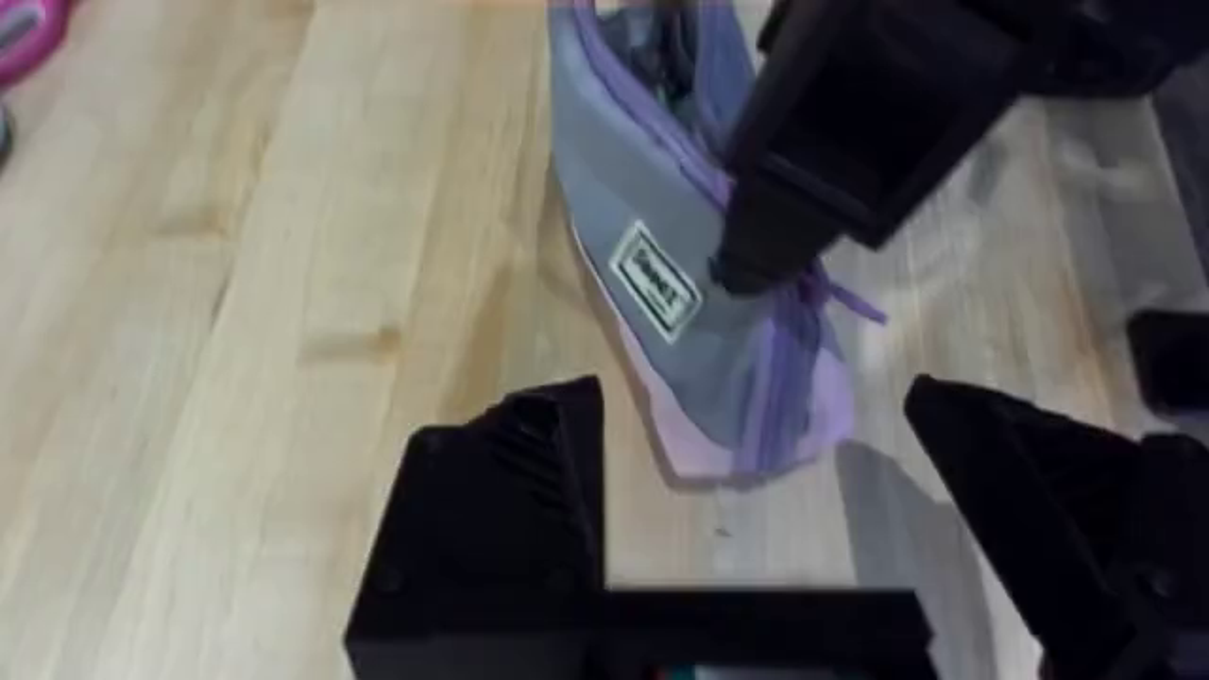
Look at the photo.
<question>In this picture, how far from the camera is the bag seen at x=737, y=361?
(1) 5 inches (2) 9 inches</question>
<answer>2</answer>
